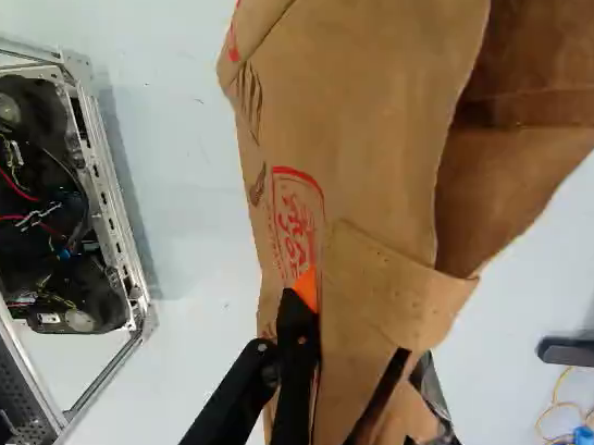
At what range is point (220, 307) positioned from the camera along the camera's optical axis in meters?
0.666

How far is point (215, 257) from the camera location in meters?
0.623

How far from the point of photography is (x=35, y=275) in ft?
1.584

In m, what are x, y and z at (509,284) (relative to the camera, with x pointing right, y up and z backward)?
(0.522, -0.152, -0.588)

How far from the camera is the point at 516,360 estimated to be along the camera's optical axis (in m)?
0.658

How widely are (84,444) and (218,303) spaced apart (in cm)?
77.9

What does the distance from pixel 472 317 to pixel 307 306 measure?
70.4cm

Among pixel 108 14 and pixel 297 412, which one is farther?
pixel 108 14

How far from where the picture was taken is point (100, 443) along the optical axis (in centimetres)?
85.4

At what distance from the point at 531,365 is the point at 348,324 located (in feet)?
3.093

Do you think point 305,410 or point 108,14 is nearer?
point 305,410

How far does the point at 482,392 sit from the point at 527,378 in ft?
0.436

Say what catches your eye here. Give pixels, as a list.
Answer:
- paper bag [362, 130]

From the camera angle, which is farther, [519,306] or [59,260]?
[519,306]

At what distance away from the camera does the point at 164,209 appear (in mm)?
597

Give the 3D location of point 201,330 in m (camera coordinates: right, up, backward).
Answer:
(-0.249, -0.284, -0.689)

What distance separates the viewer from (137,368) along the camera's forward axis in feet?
2.435

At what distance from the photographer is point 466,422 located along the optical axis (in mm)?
744
